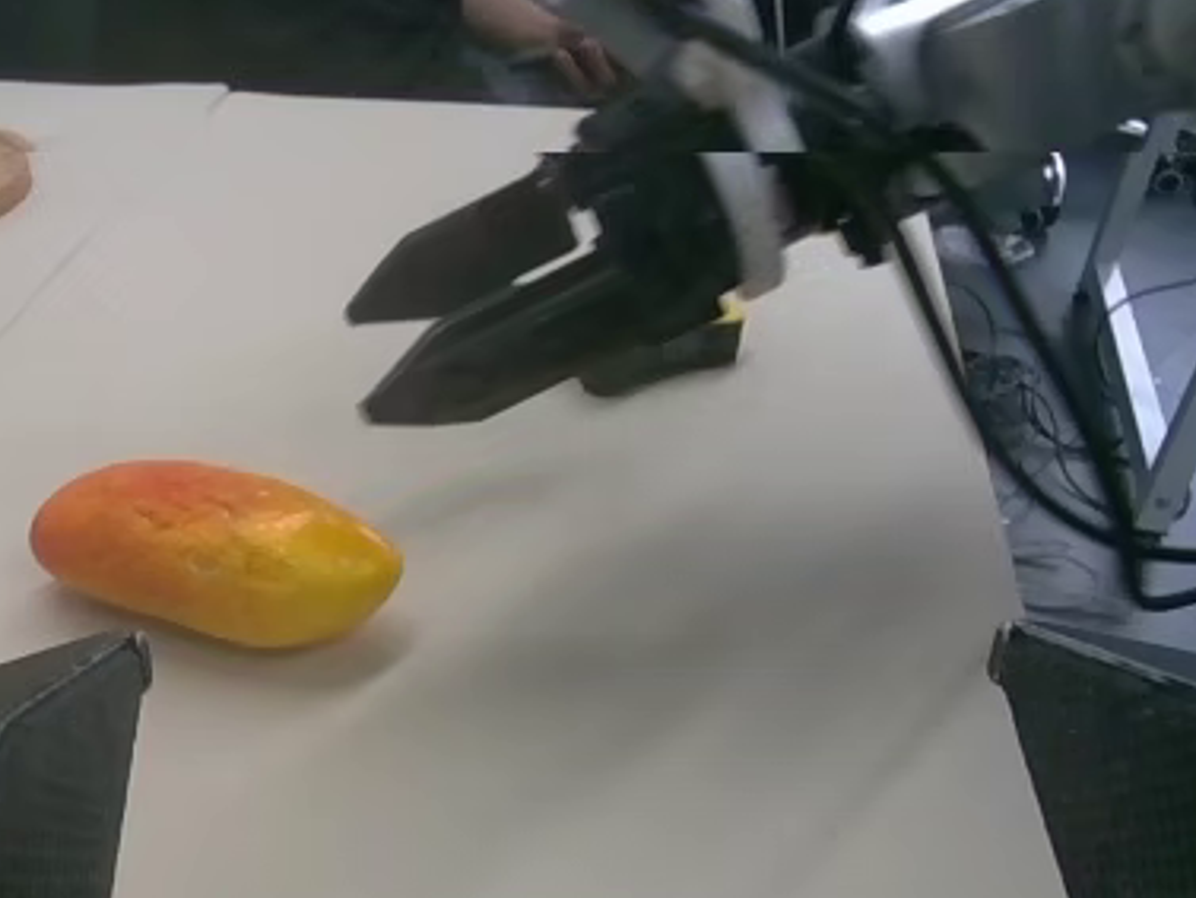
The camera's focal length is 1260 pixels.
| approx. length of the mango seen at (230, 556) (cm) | 10.5 |
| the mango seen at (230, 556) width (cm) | 4.7 |
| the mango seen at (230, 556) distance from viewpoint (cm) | 34.9 |
